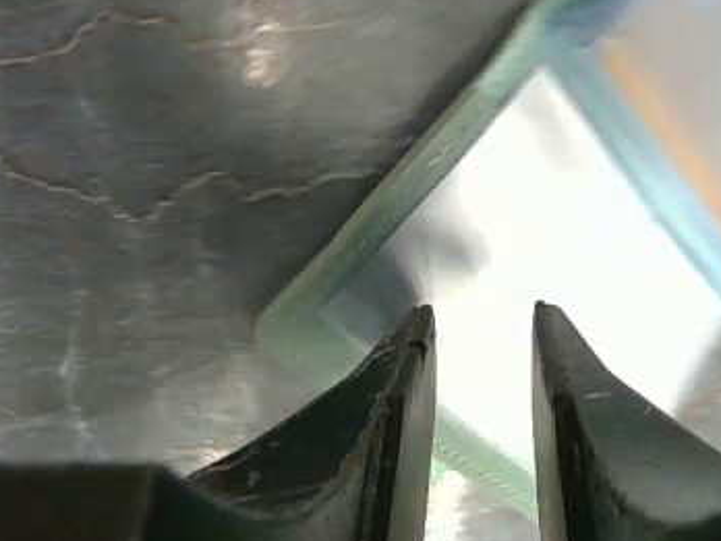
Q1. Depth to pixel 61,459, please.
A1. Around 14.3cm.

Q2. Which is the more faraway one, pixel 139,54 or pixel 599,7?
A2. Pixel 599,7 is the more distant one.

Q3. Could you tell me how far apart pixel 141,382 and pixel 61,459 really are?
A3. About 1.7cm.

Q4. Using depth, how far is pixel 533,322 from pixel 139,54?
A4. Roughly 8.4cm in a straight line.

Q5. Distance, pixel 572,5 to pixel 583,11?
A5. It comes to 0.3cm.

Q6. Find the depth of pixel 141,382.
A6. The depth is 14.2cm.

